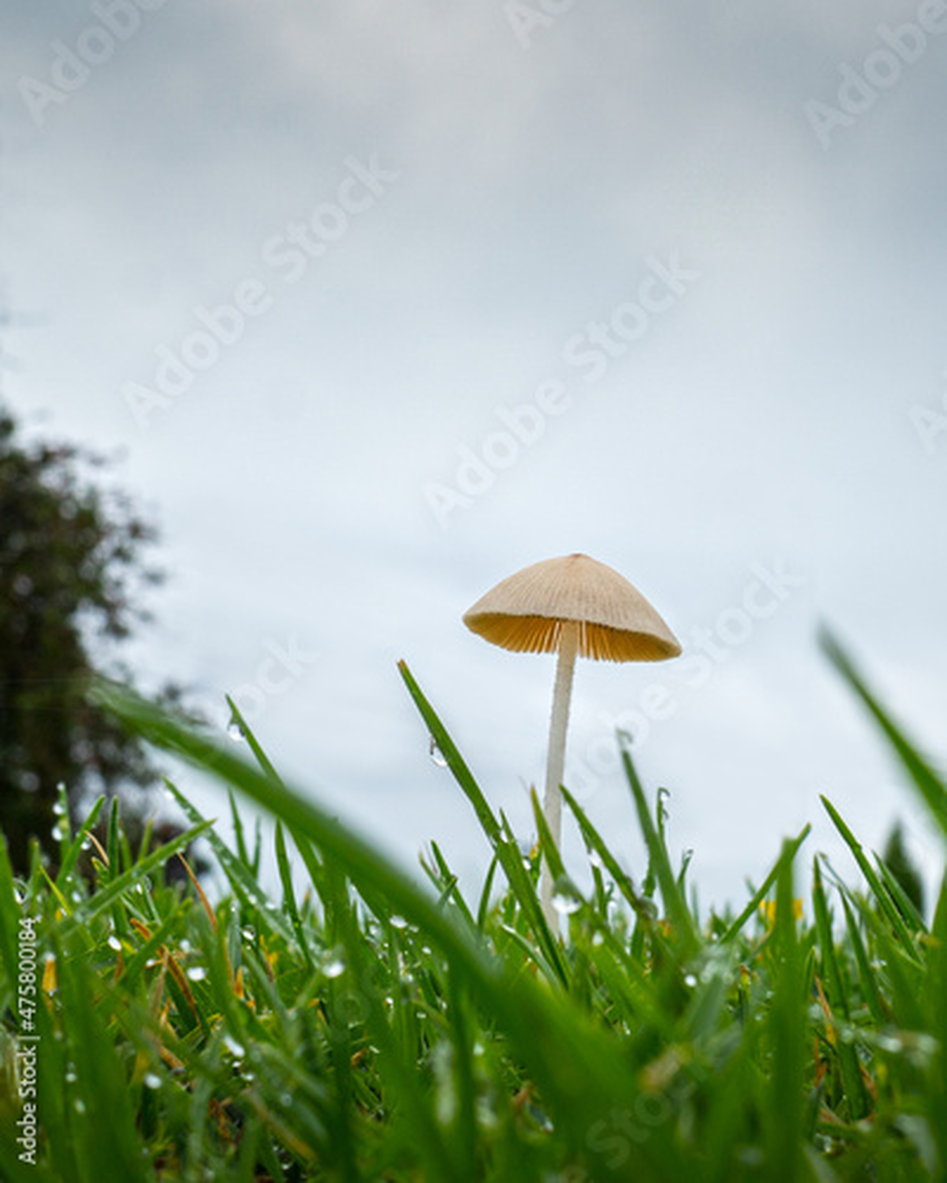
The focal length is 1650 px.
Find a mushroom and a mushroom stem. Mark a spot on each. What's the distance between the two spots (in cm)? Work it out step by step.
Mushroom: pixel (569, 630), depth ≈ 21.5 cm
Mushroom stem: pixel (557, 751), depth ≈ 21.0 cm
Gap across the image ≈ 1.5 cm
Depth gap = 21.5 - 21.0 = 0.5 cm
Total distance = √(gap across the image² + depth gap²) = √(1.5² + 0.5²) = 1.6 cm
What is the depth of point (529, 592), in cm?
21.0
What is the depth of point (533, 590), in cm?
20.9
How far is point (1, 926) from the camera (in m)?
0.167
